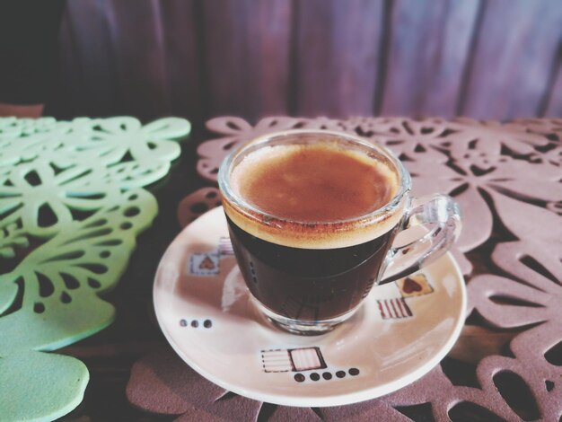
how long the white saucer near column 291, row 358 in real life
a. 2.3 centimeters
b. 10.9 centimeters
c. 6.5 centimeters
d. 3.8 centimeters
b
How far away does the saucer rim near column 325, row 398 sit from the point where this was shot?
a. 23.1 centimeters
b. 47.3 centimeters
a
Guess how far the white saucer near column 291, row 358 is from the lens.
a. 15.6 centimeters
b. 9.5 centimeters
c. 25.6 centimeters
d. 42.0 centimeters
c
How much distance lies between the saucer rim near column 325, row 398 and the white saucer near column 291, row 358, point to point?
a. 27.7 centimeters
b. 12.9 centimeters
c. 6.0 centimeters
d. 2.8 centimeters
d
